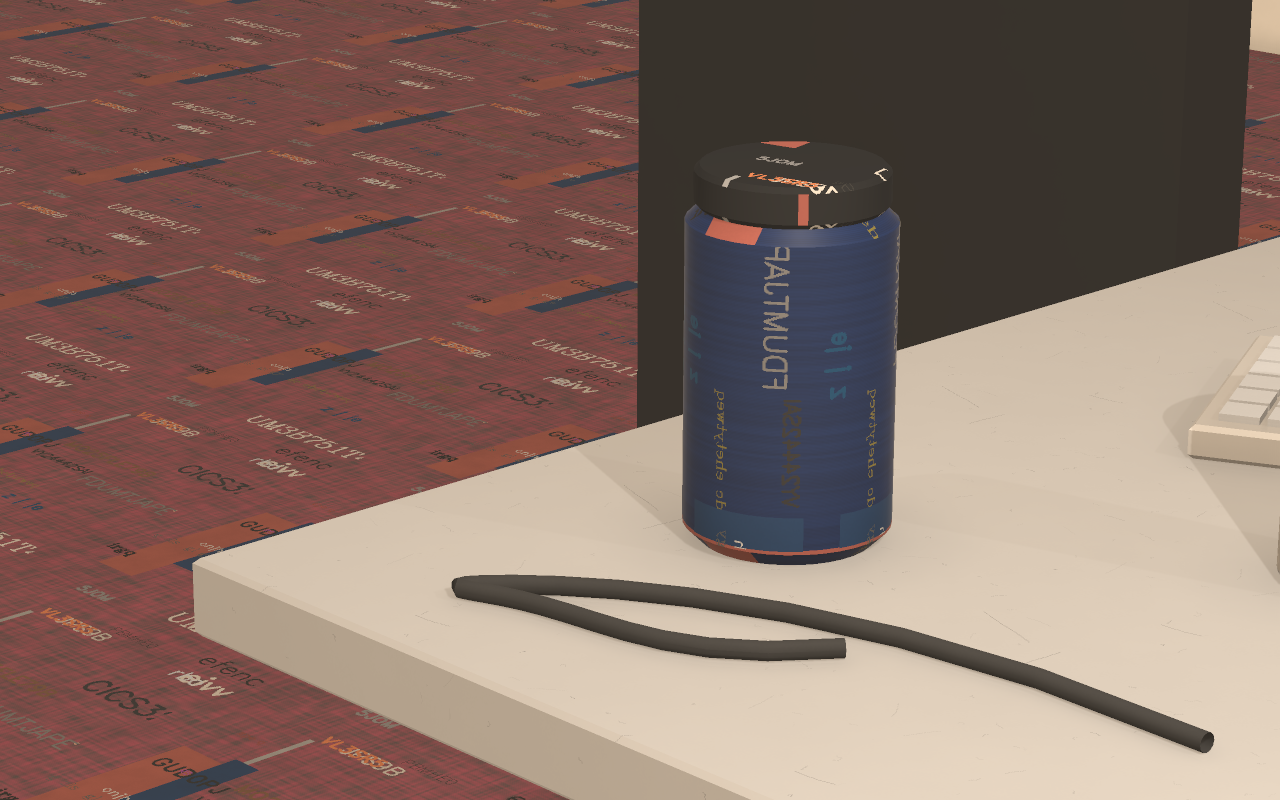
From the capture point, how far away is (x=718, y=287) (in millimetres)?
1268

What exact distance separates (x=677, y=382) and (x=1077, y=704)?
1.879m

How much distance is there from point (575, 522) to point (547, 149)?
341.8cm

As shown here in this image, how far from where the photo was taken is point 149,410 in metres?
3.691

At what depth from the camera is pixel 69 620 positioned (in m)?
3.138

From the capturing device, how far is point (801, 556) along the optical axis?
4.228ft

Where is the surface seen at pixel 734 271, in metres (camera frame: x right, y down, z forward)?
(0.033, -0.045, 1.262)

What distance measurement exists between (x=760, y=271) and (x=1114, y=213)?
1439 mm

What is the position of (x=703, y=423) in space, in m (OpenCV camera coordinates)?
(0.022, 0.008, 1.289)

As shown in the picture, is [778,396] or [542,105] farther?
[542,105]

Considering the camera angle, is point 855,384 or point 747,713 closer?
point 747,713

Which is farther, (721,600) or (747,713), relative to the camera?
(721,600)

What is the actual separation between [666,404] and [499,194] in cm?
148.8

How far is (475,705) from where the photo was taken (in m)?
1.197

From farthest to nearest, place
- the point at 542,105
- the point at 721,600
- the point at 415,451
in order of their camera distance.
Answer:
the point at 542,105
the point at 415,451
the point at 721,600

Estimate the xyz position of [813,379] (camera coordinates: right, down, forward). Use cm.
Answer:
(6.0, -0.7, 126.8)

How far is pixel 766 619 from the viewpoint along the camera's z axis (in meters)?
1.243

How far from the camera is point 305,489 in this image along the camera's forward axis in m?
3.464

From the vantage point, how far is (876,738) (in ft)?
3.766

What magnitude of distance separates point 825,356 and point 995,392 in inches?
9.27

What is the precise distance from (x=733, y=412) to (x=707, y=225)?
66 mm

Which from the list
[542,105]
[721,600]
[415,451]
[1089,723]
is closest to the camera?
[1089,723]

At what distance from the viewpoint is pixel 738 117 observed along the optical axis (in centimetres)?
292.6
